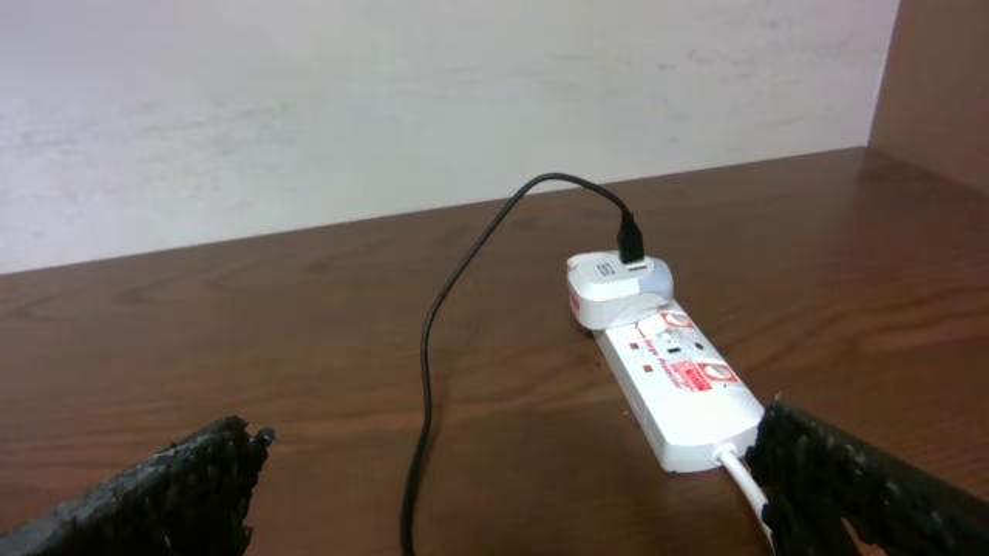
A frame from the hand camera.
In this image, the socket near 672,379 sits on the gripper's right.
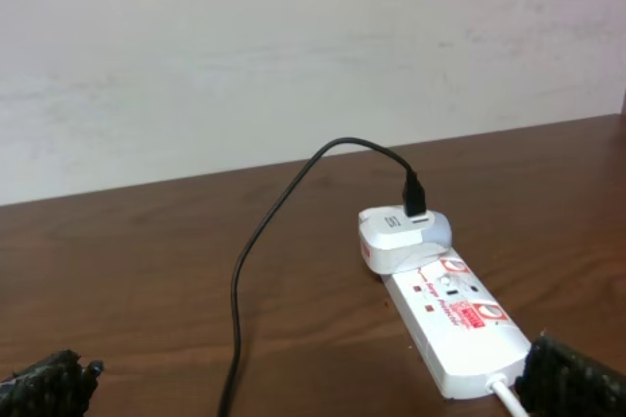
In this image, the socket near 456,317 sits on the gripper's right.
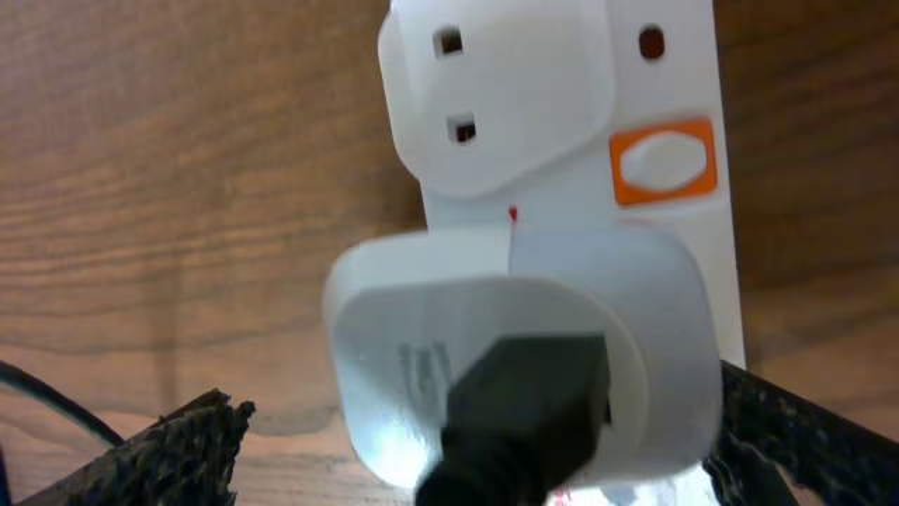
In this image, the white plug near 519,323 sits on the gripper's right.
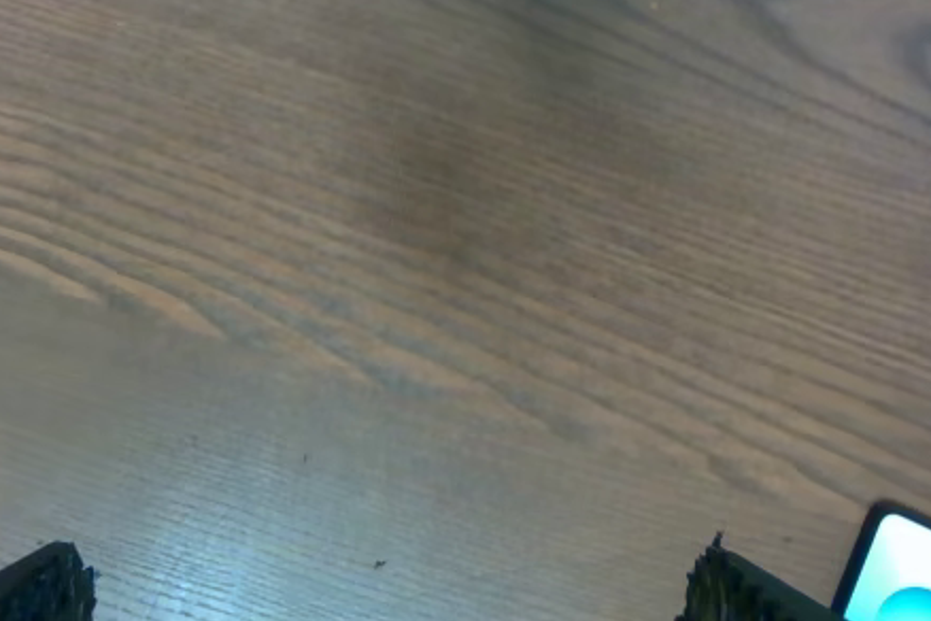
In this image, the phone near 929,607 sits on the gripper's right.
